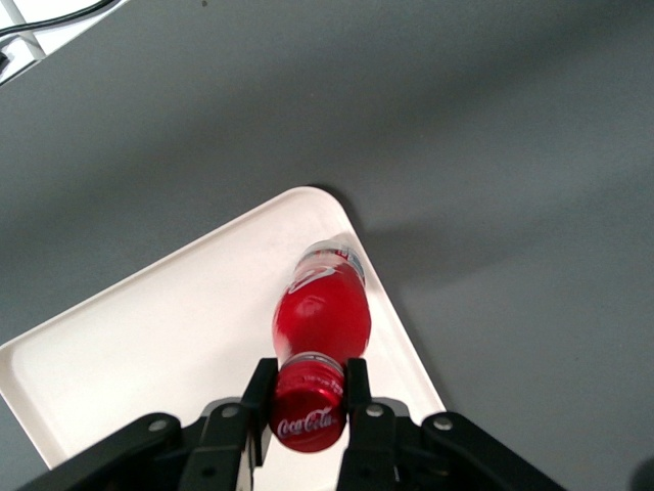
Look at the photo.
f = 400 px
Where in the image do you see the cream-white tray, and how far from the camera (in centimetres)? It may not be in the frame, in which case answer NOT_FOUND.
(x=143, y=347), 35.2 cm
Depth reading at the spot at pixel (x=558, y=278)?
31.4 cm
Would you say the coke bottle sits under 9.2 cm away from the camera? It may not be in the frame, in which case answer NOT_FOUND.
Nope
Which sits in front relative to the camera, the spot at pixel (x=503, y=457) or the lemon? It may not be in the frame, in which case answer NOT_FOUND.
NOT_FOUND
